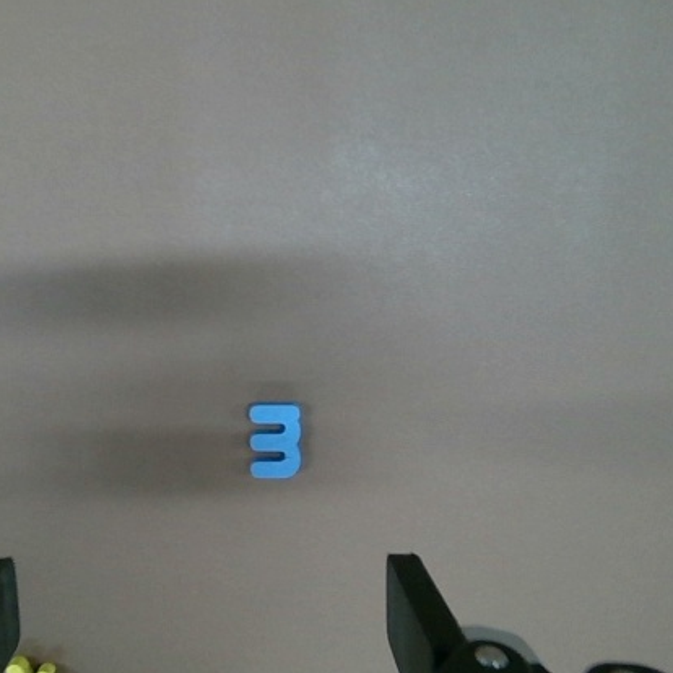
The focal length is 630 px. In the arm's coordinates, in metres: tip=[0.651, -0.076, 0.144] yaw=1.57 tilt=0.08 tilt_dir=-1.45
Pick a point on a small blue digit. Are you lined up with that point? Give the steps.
Small blue digit: pixel (282, 415)
Spot straight below the gripper: (241, 422)
Gap right in the image ~ 0.020 m
Gap up in the image ~ 0.005 m
Image right, in the arm's axes = (cos(yaw), sin(yaw)) = (cos(1.57), sin(1.57)) = (0.001, 1.000)
Image up, in the arm's axes = (-sin(yaw), cos(yaw)) = (-1.000, 0.001)
Move = gap right * image right + gap up * image up = 0.020 * (0.001, 1.000) + 0.005 * (-1.000, 0.001) = (-0.005, 0.020) m
New position = tip + move = (0.651, -0.076) + (-0.005, 0.020) = (0.646, -0.056) m
Distance to move = sqrt((-0.005)**2 + 0.020**2) = 0.021 m
Lined up (within 0.02 m)? 0.021 >= 0.02, so no
